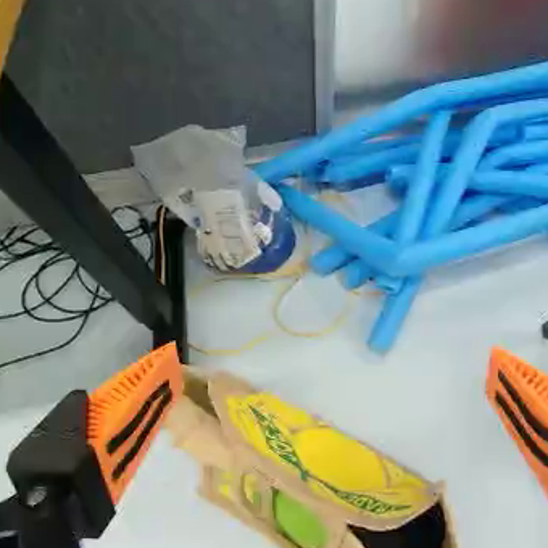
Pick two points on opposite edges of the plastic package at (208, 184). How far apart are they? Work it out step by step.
Physical size ≈ 35.7 cm
Endpoints: (180, 128), (254, 273)
Apparent size = √((254 - 180)² + (273 - 128)²) = 163 px
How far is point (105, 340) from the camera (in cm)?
89.7
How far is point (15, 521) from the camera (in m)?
0.102
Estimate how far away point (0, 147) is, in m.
0.381
